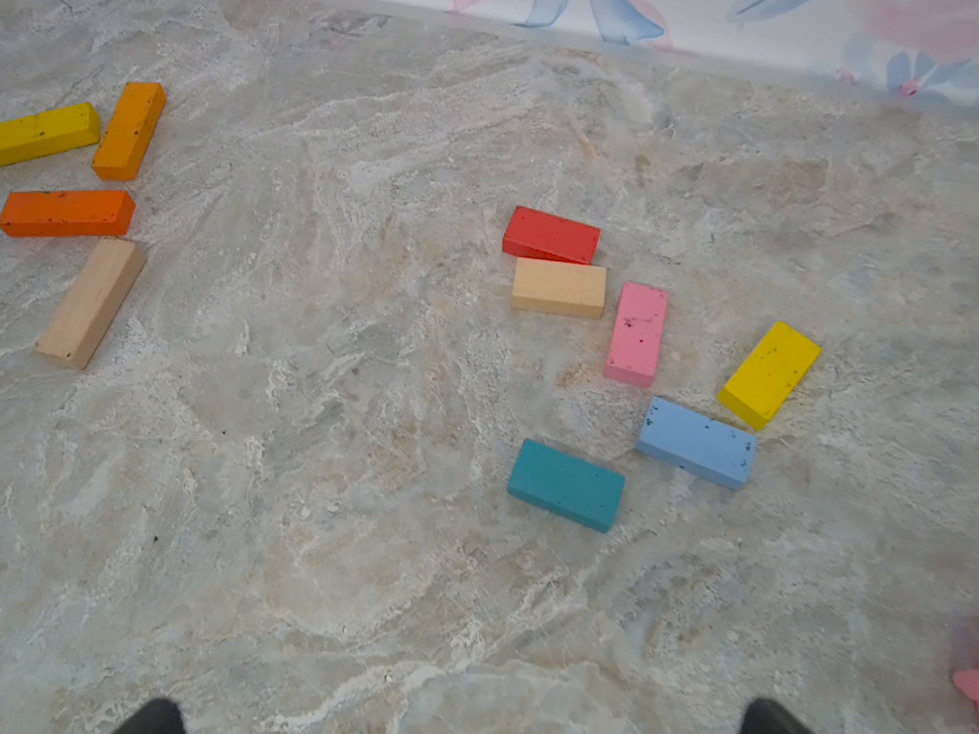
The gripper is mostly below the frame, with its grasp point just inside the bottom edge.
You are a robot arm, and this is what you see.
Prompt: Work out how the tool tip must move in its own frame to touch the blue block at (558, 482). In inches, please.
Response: 1.9in to the right, 3.9in down, 8.4in forward.

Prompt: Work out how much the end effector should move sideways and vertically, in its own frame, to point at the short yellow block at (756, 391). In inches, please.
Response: 6.6in to the right, 2.5in down.

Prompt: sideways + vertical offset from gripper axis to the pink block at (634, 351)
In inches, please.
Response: 3.9in to the right, 2.0in down.

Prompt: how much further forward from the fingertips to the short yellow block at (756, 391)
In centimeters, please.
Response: 25.0cm.

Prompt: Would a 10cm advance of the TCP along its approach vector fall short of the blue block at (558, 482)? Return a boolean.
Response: True

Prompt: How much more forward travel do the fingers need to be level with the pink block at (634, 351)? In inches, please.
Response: 10.8in.

